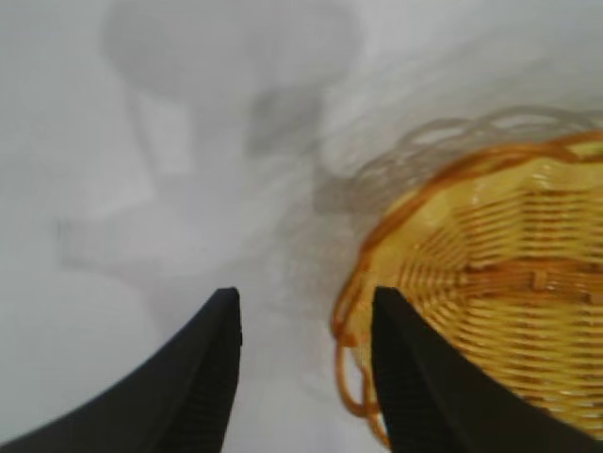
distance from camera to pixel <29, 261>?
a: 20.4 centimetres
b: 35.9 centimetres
a

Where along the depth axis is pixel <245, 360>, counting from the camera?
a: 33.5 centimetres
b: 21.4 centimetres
b

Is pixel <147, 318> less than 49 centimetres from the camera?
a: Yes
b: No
a

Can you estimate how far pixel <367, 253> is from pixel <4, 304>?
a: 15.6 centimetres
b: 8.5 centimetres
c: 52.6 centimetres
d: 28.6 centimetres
a

